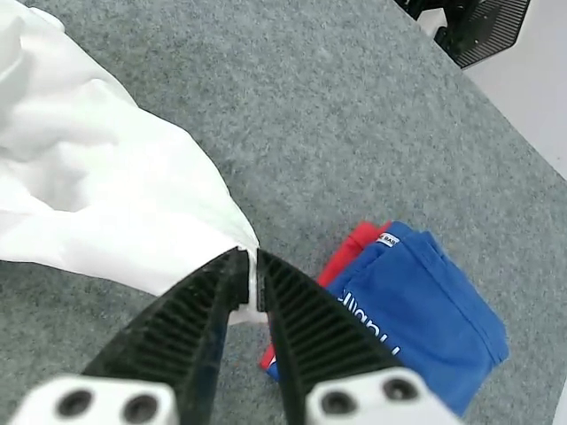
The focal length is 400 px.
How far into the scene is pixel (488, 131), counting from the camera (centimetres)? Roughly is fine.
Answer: Maybe 49cm.
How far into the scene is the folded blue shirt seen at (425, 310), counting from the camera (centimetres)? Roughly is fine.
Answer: Maybe 35cm.
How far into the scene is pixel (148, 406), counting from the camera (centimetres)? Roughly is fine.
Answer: Maybe 7cm.
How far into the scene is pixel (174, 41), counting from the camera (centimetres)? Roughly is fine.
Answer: Maybe 34cm.
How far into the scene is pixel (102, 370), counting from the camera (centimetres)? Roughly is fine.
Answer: Maybe 8cm.
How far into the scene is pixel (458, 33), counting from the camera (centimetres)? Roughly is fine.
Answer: Maybe 139cm.
